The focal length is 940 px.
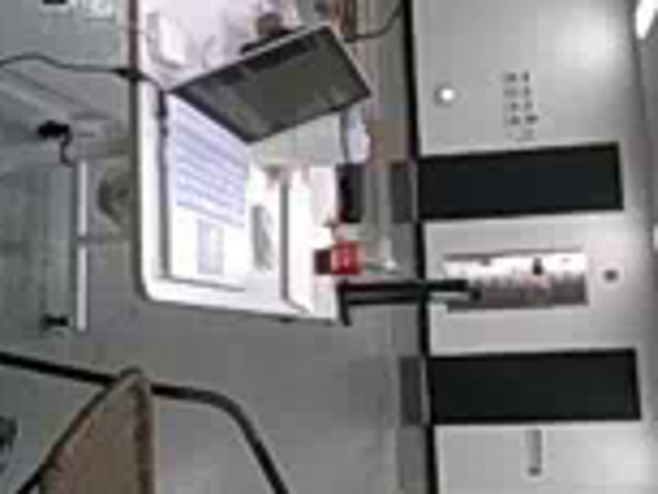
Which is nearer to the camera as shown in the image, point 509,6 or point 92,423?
point 92,423

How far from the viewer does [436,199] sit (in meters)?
8.845

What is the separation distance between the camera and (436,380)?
914.9 cm

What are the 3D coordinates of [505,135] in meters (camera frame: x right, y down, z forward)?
(1.647, -1.052, 8.644)

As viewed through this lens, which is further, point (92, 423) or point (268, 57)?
point (92, 423)

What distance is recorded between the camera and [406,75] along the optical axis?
8.691 m

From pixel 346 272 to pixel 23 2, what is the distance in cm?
106.5

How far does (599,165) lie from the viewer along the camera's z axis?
8.571 metres

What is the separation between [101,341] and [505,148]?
6487mm

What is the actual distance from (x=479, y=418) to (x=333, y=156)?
785.8 cm

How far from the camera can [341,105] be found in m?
1.501

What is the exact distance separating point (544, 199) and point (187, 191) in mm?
7788

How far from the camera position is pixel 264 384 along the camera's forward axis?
451.0 cm

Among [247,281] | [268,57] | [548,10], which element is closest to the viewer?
[268,57]

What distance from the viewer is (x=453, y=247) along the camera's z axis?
8.911 meters

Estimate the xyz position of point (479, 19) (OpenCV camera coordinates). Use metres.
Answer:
(1.398, -2.120, 8.501)

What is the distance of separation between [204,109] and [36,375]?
1.214 metres

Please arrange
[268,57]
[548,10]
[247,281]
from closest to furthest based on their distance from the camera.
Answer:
[268,57], [247,281], [548,10]

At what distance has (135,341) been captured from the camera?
297.2 centimetres

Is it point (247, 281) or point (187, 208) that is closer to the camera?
point (187, 208)

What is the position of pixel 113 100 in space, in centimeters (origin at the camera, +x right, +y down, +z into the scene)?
(-65.4, -44.9, 283.4)

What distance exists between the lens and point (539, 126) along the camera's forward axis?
858.1cm

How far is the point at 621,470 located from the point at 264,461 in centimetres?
786.7
